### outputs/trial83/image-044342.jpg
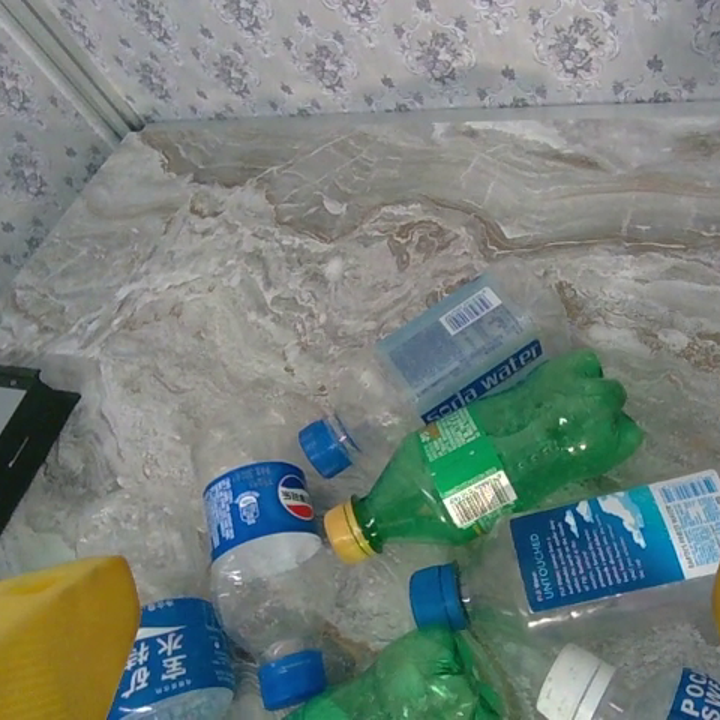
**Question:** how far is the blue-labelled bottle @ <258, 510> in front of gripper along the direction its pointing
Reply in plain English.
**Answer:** Looking down the gripper's axis, the fingertips are behind the blue-labelled bottle @ <258, 510> by 6 inches.

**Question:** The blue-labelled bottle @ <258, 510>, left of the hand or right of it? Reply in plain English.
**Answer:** Relative to my fingers, the blue-labelled bottle @ <258, 510> is on my left.

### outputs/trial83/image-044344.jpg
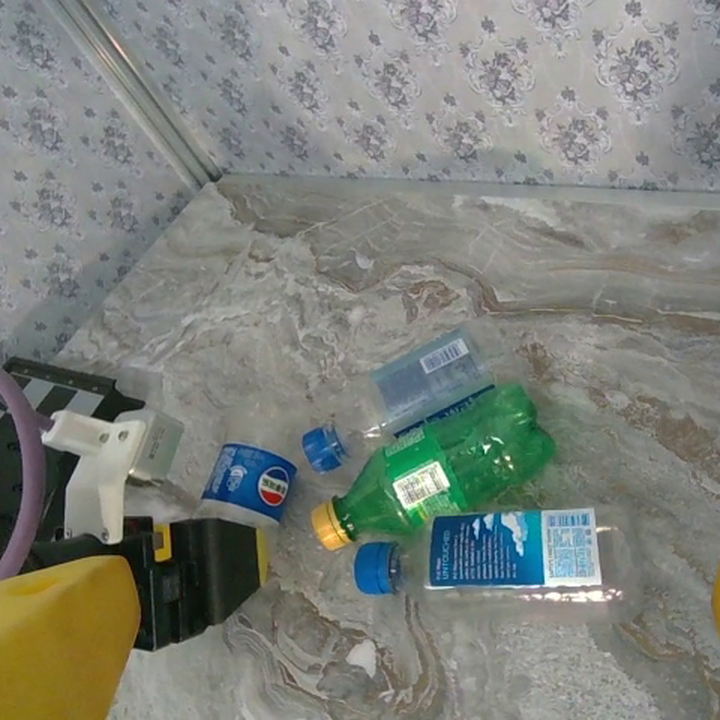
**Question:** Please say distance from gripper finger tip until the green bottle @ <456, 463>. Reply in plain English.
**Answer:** From the fingertips, the distance to the green bottle @ <456, 463> comes to 10 inches.

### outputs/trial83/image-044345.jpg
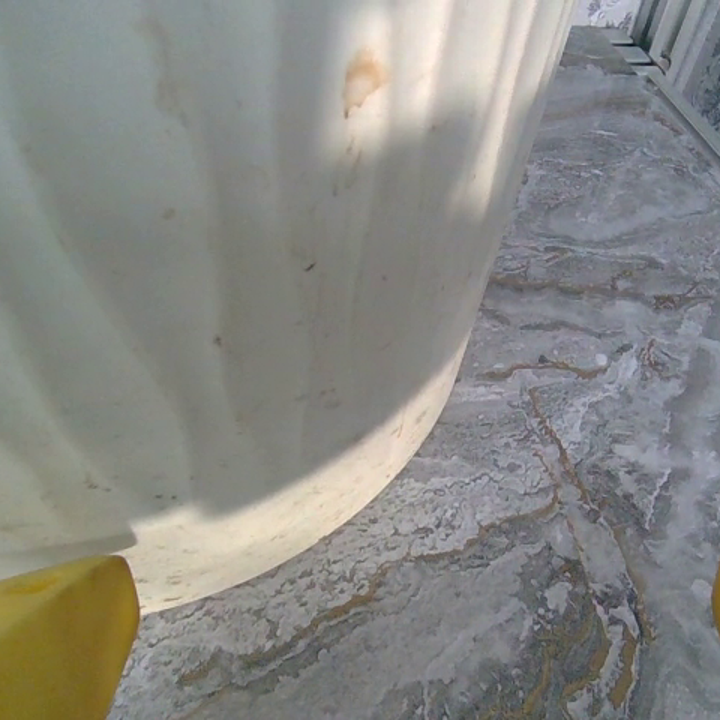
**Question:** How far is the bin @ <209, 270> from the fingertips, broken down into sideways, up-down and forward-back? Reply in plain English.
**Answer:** The arm brings its fingertips to the bin @ <209, 270> by translating the gripper 1 inch to the left, 2 inches up and 0 inches back.

